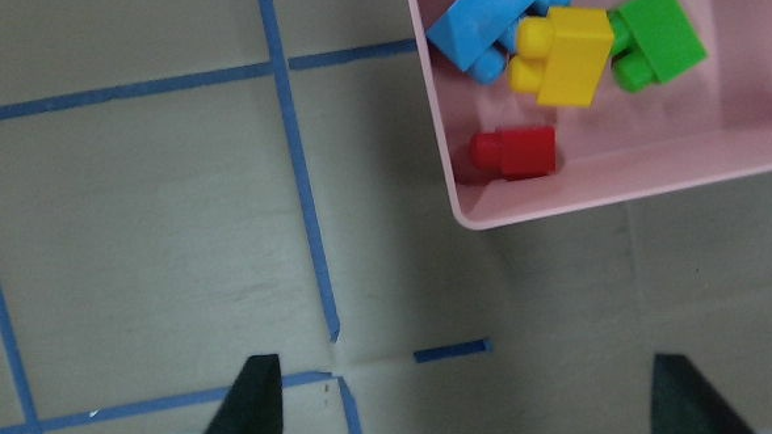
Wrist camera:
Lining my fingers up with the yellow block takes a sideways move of 7.8 cm to the right.
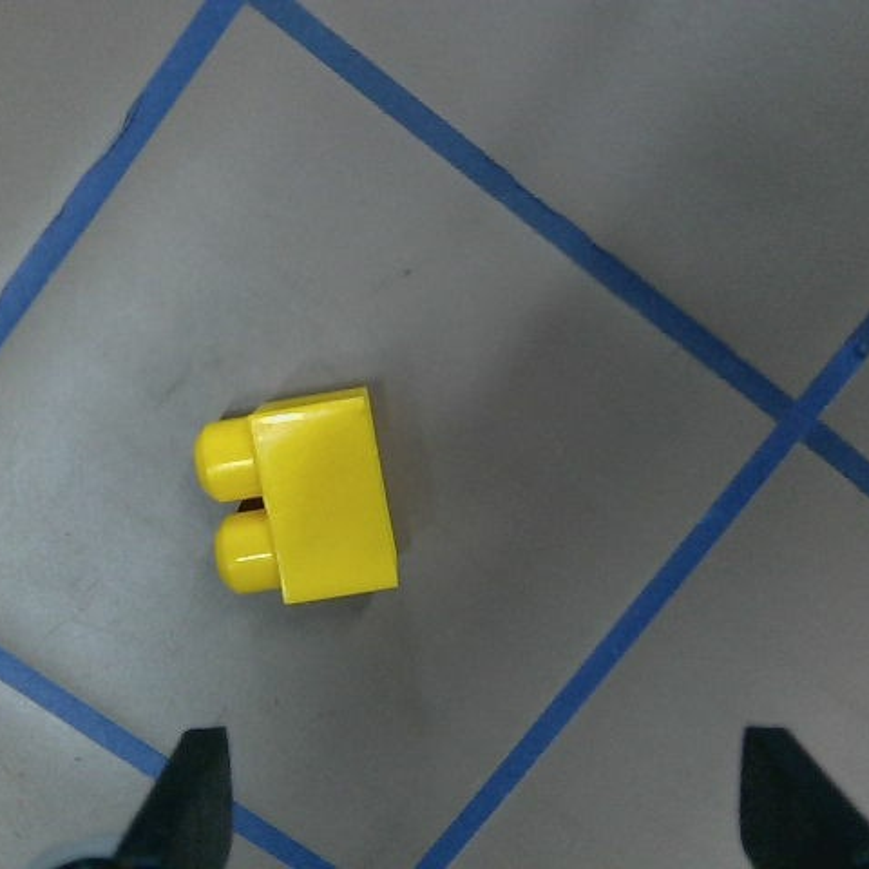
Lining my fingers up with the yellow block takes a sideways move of 5.0 cm to the left.
